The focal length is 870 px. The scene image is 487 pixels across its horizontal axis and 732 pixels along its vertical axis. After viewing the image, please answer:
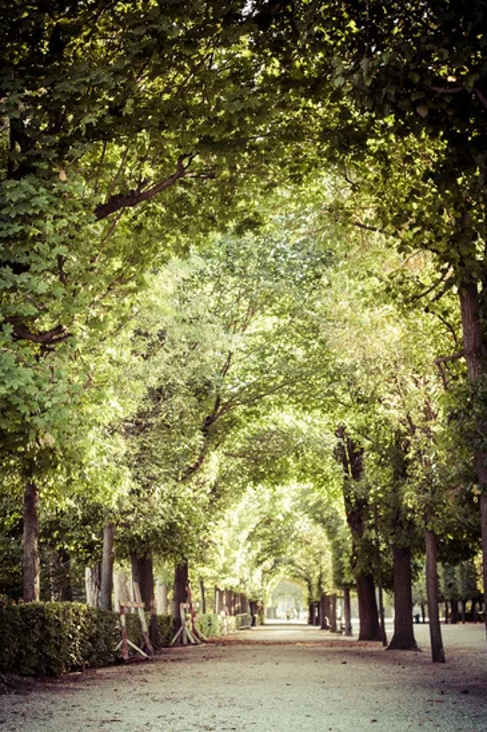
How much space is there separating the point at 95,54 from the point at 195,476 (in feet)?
50.2

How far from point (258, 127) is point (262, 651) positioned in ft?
57.2

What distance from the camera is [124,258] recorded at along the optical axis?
12821mm

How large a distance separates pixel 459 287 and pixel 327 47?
165 inches

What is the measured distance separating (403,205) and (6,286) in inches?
220

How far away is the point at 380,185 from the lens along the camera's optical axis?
12.3m

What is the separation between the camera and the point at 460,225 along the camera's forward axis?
11.8 metres

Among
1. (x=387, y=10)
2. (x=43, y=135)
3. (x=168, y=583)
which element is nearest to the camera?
(x=387, y=10)

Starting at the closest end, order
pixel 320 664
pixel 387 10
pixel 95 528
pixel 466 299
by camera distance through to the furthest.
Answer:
pixel 387 10
pixel 466 299
pixel 320 664
pixel 95 528

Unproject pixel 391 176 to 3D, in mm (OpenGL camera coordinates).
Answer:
(2112, 2692, -12416)

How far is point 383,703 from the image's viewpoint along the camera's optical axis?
35.2 feet

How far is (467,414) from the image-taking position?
42.5 ft

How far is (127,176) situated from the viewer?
501 inches

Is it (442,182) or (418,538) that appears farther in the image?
(418,538)

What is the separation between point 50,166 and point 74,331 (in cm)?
207

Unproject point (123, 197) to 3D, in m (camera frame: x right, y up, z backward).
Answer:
(-1.73, 2.43, -12.50)

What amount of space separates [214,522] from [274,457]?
9.52ft

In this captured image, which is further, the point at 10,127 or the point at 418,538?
the point at 418,538

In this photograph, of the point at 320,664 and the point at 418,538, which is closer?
the point at 320,664

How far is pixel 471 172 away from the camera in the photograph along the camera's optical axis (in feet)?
30.5

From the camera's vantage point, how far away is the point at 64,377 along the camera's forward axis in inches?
413

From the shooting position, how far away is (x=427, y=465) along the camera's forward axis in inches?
749

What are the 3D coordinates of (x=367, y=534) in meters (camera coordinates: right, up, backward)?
(3.55, -4.83, -24.75)
